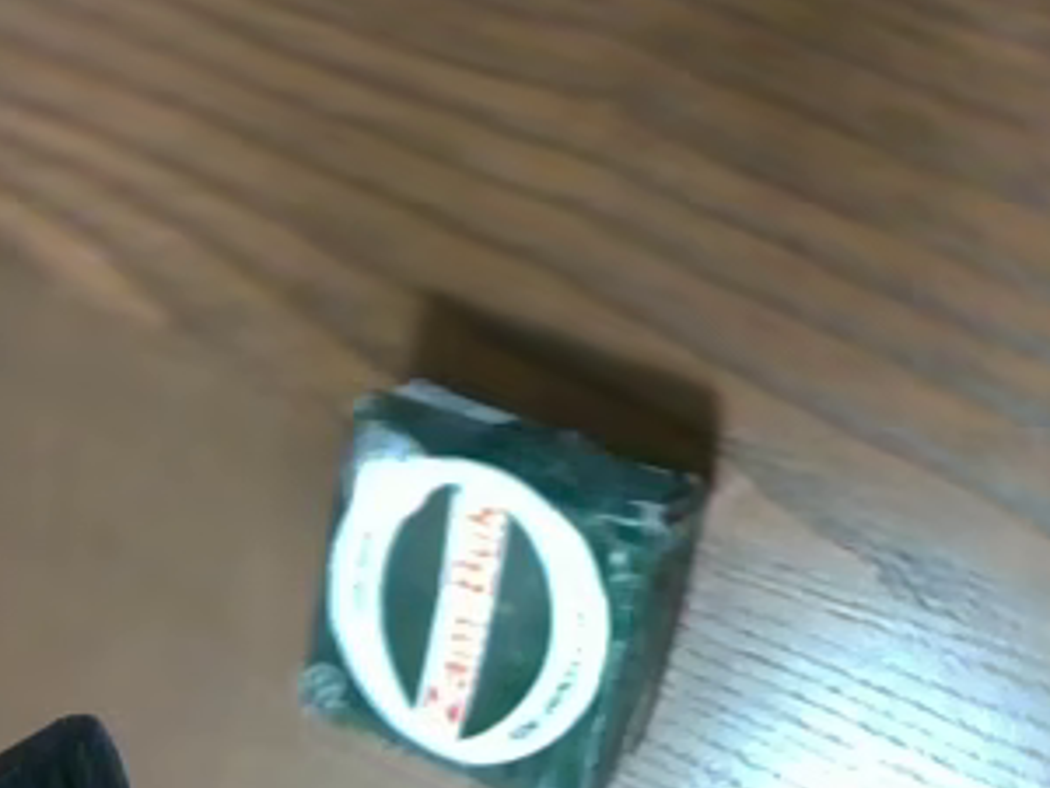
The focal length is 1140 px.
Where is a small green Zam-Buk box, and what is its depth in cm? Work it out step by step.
Location: (516, 541)
Endpoints: (435, 756), (547, 428)
Size in the image = sqrt((547 - 435)^2 + (756 - 428)^2) = 347 px
Physical size: about 6.3 cm
Depth = focal length * physical size / size in the image = 1140 * 6.3 / 347 = 20.7 cm
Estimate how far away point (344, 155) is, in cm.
22.7
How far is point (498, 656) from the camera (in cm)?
20.0
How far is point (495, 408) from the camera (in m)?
0.218
